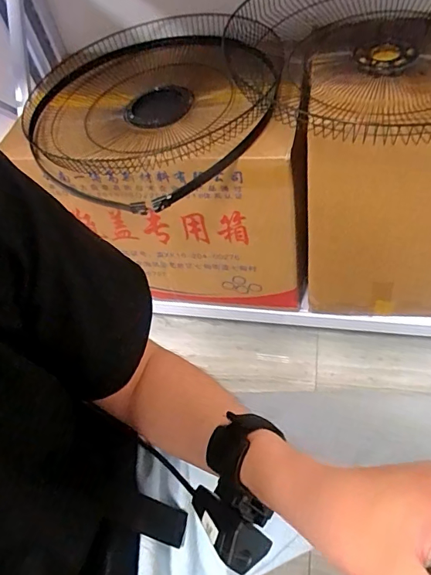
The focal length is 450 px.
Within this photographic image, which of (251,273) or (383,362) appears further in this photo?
(383,362)

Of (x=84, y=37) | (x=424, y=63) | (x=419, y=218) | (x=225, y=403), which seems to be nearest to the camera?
(x=225, y=403)

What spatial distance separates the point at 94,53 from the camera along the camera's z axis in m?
1.07

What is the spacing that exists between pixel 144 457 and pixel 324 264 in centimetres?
63.4

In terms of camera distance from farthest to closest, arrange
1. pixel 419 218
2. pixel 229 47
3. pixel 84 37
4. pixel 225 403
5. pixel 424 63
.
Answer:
pixel 84 37
pixel 229 47
pixel 419 218
pixel 424 63
pixel 225 403

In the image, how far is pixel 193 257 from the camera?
98.4 cm

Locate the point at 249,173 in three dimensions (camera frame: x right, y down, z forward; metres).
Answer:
(0.057, -0.194, 0.762)

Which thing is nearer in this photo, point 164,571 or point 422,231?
point 164,571

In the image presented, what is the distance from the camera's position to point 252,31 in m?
0.91

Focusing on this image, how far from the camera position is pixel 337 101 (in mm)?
657

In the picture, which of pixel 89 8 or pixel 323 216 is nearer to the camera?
pixel 323 216

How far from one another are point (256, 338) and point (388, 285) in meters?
0.40

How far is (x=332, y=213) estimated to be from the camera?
83.2 cm

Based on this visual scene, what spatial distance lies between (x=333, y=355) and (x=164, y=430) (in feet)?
2.79

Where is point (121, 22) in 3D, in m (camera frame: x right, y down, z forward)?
(-0.219, -0.618, 1.045)

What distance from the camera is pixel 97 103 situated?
3.077 feet

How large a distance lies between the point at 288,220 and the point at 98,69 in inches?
22.78

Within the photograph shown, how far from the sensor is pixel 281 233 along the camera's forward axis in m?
0.89

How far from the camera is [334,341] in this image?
1175mm

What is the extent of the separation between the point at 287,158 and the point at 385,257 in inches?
11.96

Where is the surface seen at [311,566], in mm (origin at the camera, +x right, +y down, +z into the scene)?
(190, 553, 885)

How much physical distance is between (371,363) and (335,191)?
52.0cm

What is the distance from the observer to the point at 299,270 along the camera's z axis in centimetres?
99.4
